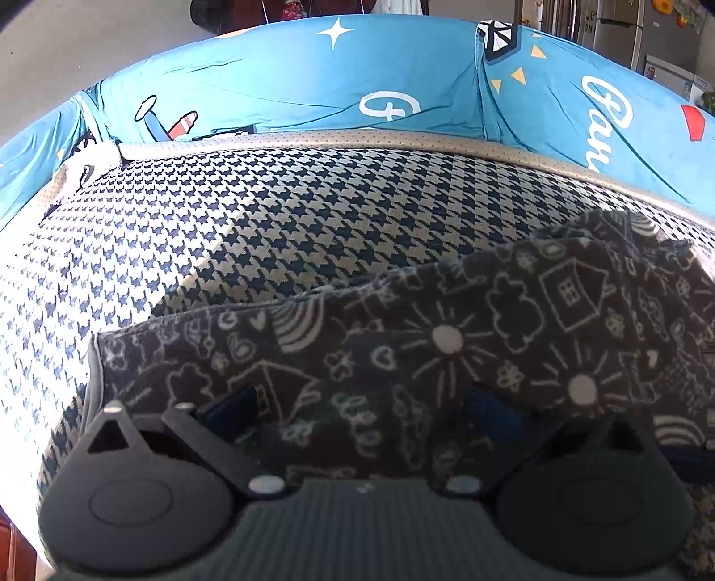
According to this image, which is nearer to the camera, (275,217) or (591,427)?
(591,427)

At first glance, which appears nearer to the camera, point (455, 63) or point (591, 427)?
point (591, 427)

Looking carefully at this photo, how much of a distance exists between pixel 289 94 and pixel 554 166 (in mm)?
353

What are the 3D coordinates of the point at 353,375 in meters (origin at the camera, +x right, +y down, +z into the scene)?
(-0.005, 0.030, 0.146)

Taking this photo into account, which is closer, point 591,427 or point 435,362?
point 591,427

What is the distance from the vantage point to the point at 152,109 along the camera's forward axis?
405 millimetres

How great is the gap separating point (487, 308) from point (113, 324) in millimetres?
275

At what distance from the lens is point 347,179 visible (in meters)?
0.32

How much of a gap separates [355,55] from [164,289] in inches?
13.78

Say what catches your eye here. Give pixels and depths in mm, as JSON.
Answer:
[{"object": "blue cover", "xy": [313, 81], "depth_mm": 358}]

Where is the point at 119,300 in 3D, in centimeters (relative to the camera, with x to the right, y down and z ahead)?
(-21.4, -0.7, 23.2)

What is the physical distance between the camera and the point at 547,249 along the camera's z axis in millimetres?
169

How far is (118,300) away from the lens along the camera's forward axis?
0.762ft

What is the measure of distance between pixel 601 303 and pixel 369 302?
5.33 inches

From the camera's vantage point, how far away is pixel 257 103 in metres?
0.39

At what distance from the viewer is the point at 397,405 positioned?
13.5cm

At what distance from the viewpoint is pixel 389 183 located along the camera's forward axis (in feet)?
1.01

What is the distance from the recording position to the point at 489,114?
1.094 feet
